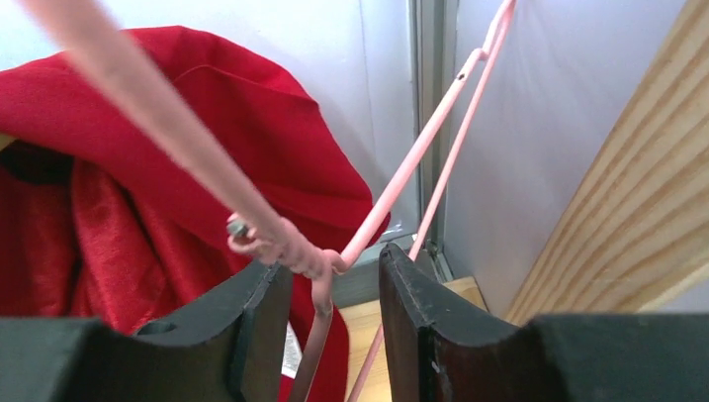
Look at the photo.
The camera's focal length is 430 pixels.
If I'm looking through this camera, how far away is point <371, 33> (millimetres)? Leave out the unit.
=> 364
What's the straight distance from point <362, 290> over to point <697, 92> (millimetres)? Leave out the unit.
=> 508
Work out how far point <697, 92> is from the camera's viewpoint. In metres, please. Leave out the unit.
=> 0.102
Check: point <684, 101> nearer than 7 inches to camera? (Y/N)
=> Y
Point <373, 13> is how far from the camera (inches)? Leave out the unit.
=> 13.8
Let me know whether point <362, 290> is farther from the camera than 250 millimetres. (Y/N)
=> Y
